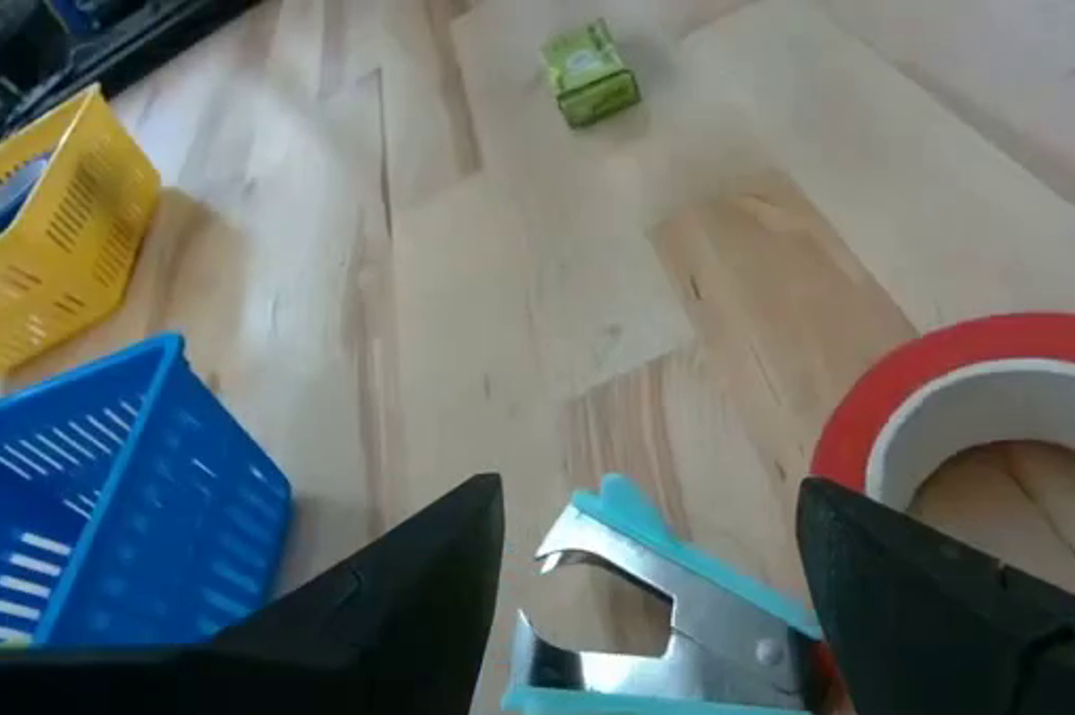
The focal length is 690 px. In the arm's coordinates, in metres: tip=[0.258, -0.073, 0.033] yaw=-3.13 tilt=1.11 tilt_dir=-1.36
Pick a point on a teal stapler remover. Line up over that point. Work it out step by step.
Teal stapler remover: at (733, 648)
Going straight down, the gripper lands at: (701, 584)
Offset right in the image ≈ 0.003 m
Offset up in the image ≈ -0.010 m
Image right, in the arm's axes = (cos(yaw), sin(yaw)) = (cos(-3.13), sin(-3.13)) = (-1.000, -0.012)
Image up, in the arm's axes = (-sin(yaw), cos(yaw)) = (0.012, -1.000)
Move = offset right × image right + offset up × image up = 0.003 × (-1.000, -0.012) + (-0.010) × (0.012, -1.000) = (-0.003, 0.010) m
Goal = tip + move = (0.258, -0.073) + (-0.003, 0.010) = (0.255, -0.063) m
Distance to move = √((-0.003)² + 0.010²) = 0.010 m
Lined up to begin with (within 0.02 m)? 0.010 < 0.02, so yes
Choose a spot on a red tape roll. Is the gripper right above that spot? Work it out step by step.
Red tape roll: at (1027, 457)
Going straight down, the gripper lands at: (701, 584)
Offset right in the image ≈ 0.066 m
Offset up in the image ≈ 0.023 m
Image right, in the arm's axes = (cos(yaw), sin(yaw)) = (cos(-3.13), sin(-3.13)) = (-1.000, -0.012)
Image up, in the arm's axes = (-sin(yaw), cos(yaw)) = (0.012, -1.000)
Move = offset right × image right + offset up × image up = 0.066 × (-1.000, -0.012) + 0.023 × (0.012, -1.000) = (-0.066, -0.024) m
Goal = tip + move = (0.258, -0.073) + (-0.066, -0.024) = (0.192, -0.097) m
Distance to move = √((-0.066)² + (-0.024)²) = 0.070 m
Lined up (within 0.02 m)? 0.070 ≥ 0.02, so no
